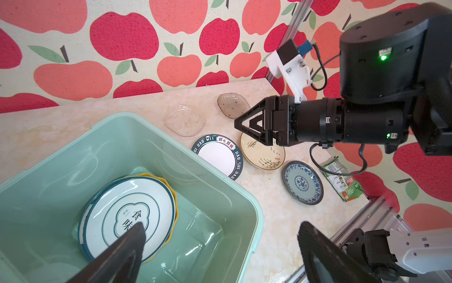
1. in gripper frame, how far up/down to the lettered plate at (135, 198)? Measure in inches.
down by 8.3 in
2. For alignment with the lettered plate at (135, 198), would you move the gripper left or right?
left
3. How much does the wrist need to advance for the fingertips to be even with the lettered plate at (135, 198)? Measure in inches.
roughly 9.0 in
